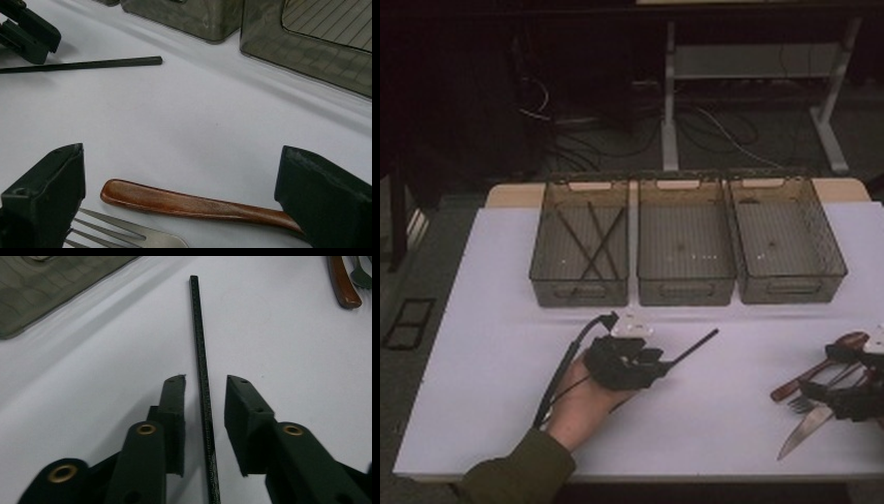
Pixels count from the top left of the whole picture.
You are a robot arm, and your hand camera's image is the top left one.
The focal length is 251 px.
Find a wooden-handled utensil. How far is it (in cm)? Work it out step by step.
Location: (182, 204)
Opposite edges: (200, 219), (204, 197)
Span in pixels = √((204 − 200)² + (219 − 197)²) = 22 px
True span ≈ 1.2 cm
Distance from the camera = focal length × true span ÷ span in pixels = 251 × 1.2 ÷ 22 = 13.7 cm
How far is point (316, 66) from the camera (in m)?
0.18
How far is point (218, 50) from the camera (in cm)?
22.6
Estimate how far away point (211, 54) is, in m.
0.22
